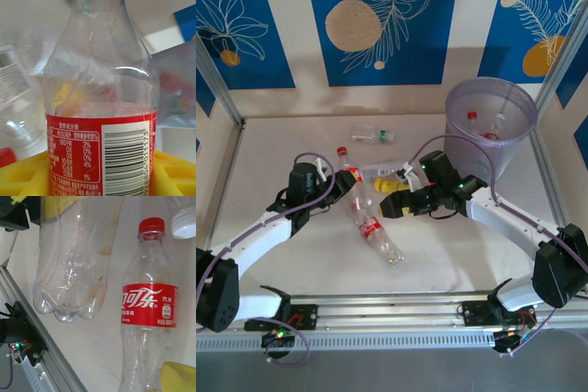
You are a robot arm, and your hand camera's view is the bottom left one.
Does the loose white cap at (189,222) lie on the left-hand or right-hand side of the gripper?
right

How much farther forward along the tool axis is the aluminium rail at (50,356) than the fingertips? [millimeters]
238 mm

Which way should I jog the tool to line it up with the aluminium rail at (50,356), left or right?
left

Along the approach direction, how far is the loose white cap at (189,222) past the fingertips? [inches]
5.2 in

